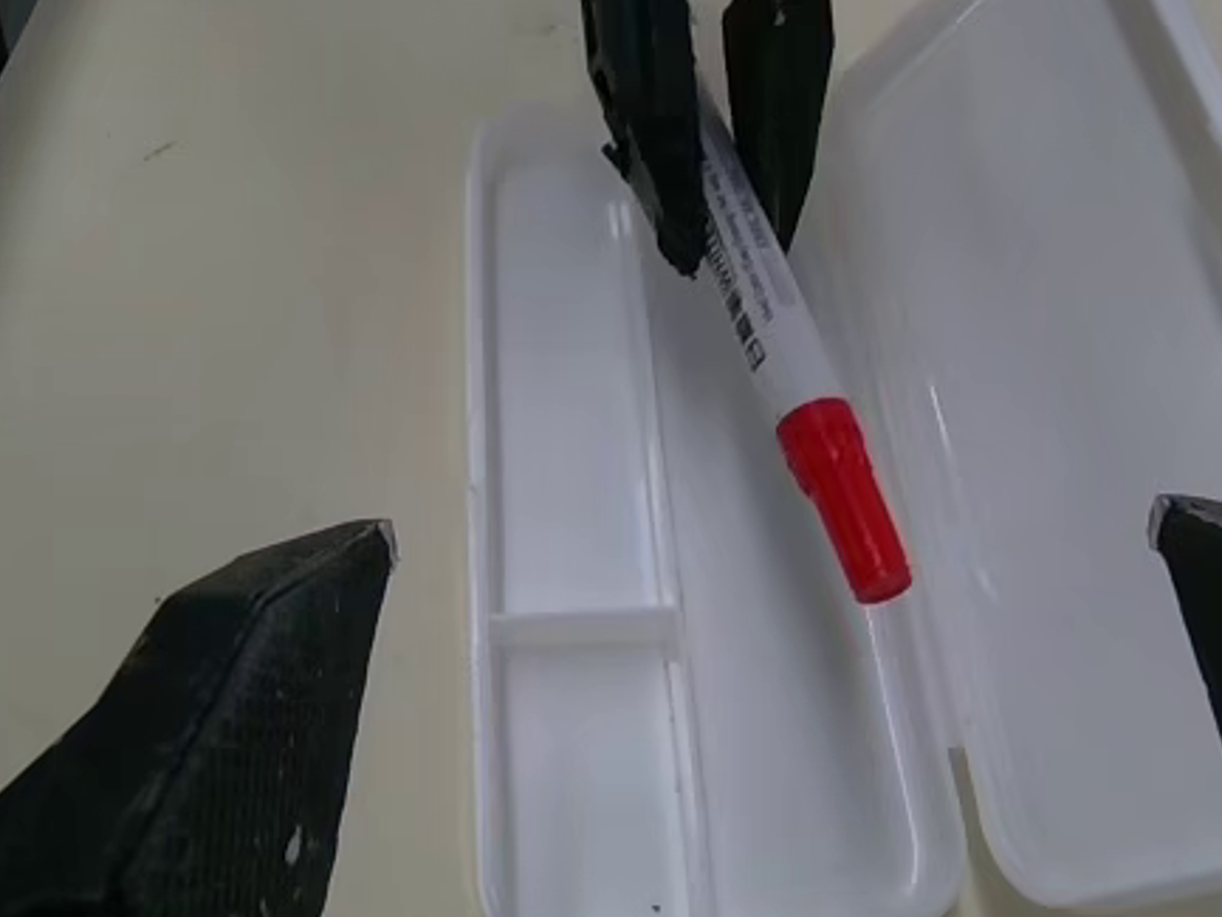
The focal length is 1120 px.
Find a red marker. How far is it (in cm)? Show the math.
Pixel: (746, 263)
Opposite edges: (706, 168), (889, 599)
Span in the image = √((889 - 706)² + (599 - 168)²) = 468 px
Actual span ≈ 8.4 cm
Distance from the camera = focal length · actual span / span in the image = 1120 · 8.4 / 468 = 20.1 cm
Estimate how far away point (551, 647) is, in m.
0.222
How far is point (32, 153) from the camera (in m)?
0.267
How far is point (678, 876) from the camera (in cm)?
20.4
